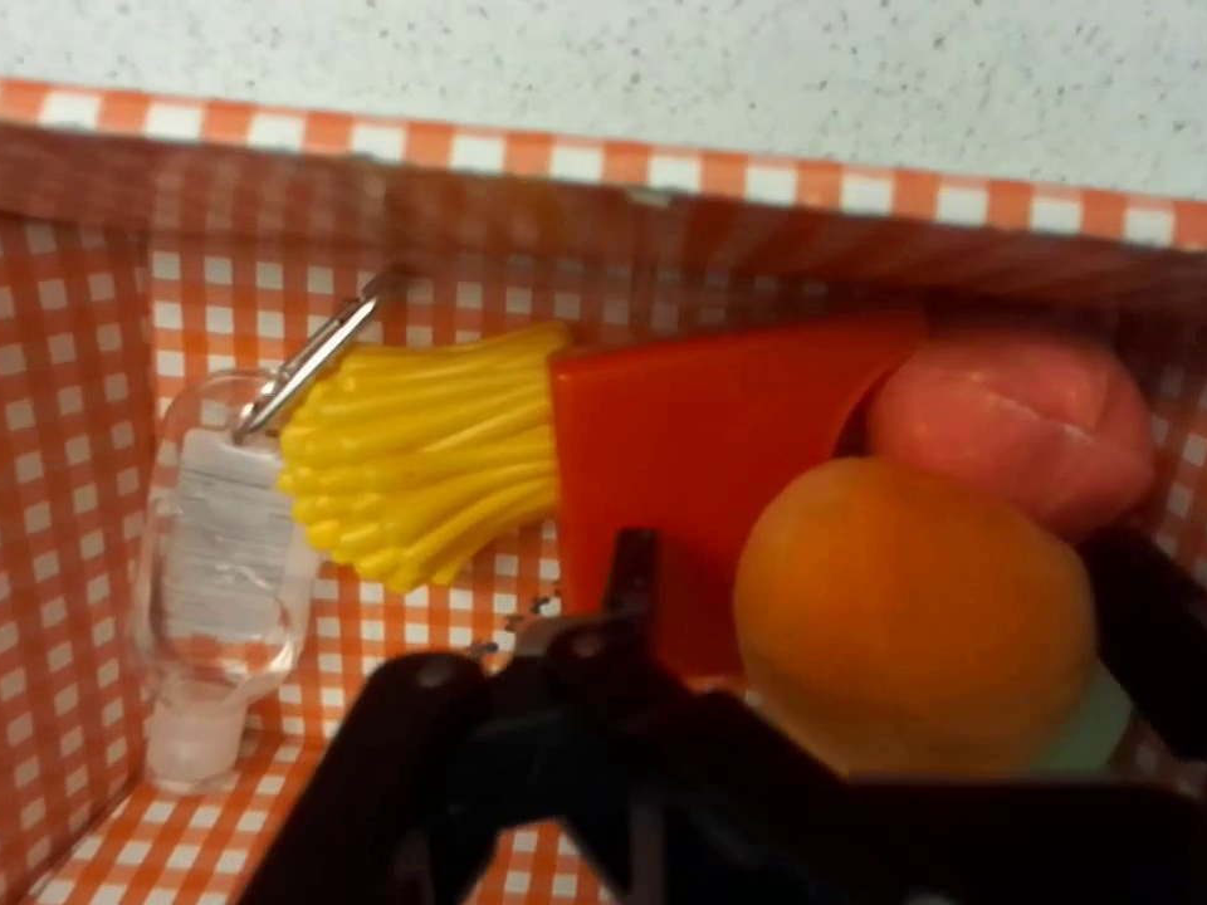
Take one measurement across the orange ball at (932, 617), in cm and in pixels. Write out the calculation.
Real size ≈ 5.6 cm
Edge pixels: (733, 617), (1094, 617)
Size in pixels = 1094 - 733 = 361 px
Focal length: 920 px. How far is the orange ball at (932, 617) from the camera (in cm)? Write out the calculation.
Distance = focal length × real size / size in pixels = 920 × 5.6 / 361 = 14.3 cm
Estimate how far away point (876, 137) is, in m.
0.19
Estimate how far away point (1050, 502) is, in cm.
15.6
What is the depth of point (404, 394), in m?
0.18
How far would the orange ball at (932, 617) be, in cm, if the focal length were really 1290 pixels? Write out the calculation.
Distance = focal length × real size / size in pixels = 1290 × 5.6 / 361 = 20.0 cm
